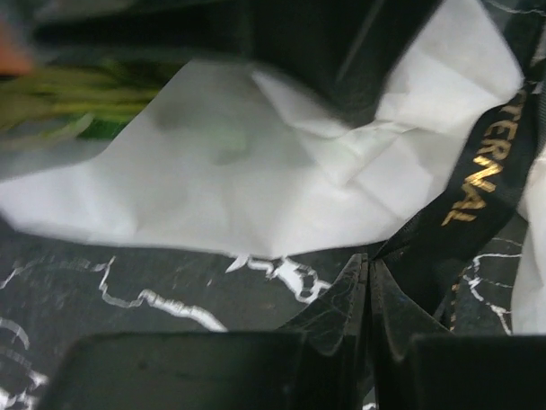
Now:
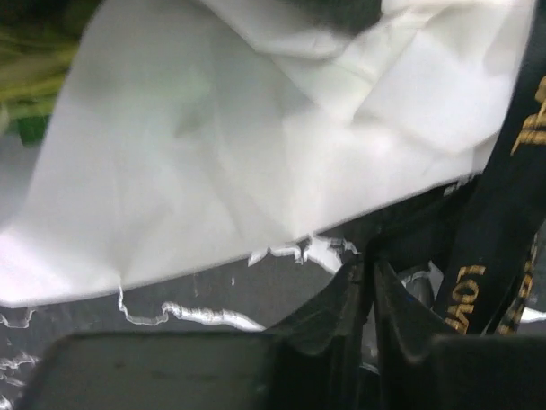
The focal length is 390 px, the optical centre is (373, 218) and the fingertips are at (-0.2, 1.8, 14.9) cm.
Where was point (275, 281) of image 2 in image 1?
[245, 290]
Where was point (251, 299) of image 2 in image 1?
[221, 301]
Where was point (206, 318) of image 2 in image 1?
[176, 310]
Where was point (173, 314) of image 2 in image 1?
[147, 300]
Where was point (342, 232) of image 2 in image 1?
[309, 260]
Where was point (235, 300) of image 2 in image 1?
[206, 299]
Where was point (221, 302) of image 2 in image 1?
[194, 298]
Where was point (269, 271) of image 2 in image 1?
[243, 280]
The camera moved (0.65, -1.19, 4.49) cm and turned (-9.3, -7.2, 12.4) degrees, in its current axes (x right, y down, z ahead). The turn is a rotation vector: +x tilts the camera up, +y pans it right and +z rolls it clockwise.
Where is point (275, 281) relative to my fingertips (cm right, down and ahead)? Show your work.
In image 1: (245, 290)
Lens distortion: small
With the camera's turn undone = (245, 290) rotated by (9.3, 7.2, -12.4) degrees = (310, 244)
Shift in y = 244 - 281 = -37 px
Pixels from centre = 244 - 218 = 26 px
Depth = (focal length × move down - pixels from centre × move ahead) / shift = (390 × (-1.19) - 26 × 4.49) / (-37) = (-464.1 - 116.74) / (-37) = -580.84 / (-37) = 15.7 cm
Right of the camera = (x - centre x) × depth / focal length = (275 - 373) × 15.7 / 390 = -3.9 cm
Down from the camera = (y - centre y) × depth / focal length = (281 - 218) × 15.7 / 390 = 2.5 cm
Offset = (right, down, depth) - fingertips = (-3.9, 2.5, 15.7) - (-0.2, 1.8, 14.9) = (-3.7, 0.7, 0.8) cm
Between the fingers? maybe
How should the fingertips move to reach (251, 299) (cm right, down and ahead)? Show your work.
In image 1: (221, 301)
Lens distortion: small
With the camera's turn undone = (221, 301) rotated by (9.3, 7.2, -12.4) degrees = (291, 259)
Shift in x = 291 - 251 = 40 px
Pixels from centre = 291 - 373 = -82 px
Depth = (focal length × move right - pixels from centre × move ahead) / shift = (390 × 0.65 - (-82) × 4.49) / 40 = (253.5 - (-368.18)) / 40 = 621.68 / 40 = 15.5 cm
Right of the camera = (x - centre x) × depth / focal length = (251 - 373) × 15.5 / 390 = -4.8 cm
Down from the camera = (y - centre y) × depth / focal length = (299 - 218) × 15.5 / 390 = 3.2 cm
Offset = (right, down, depth) - fingertips = (-4.8, 3.2, 15.5) - (-0.2, 1.8, 14.9) = (-4.6, 1.4, 0.6) cm
Between the fingers? maybe
